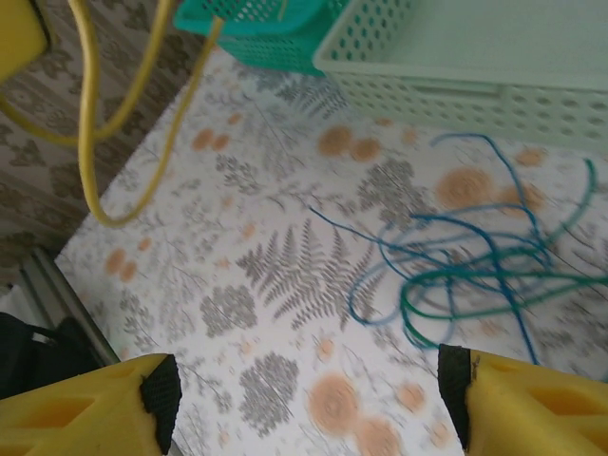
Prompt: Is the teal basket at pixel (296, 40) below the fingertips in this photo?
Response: no

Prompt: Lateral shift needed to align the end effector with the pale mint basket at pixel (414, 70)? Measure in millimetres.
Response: right by 78 mm

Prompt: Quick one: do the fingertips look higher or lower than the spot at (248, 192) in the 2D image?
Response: lower

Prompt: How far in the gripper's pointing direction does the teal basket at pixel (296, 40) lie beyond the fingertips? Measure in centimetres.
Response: 33.9 cm

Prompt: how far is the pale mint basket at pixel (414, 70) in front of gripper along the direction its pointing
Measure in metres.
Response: 0.219 m

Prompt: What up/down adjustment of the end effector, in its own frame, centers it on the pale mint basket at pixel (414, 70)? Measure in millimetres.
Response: up by 62 mm

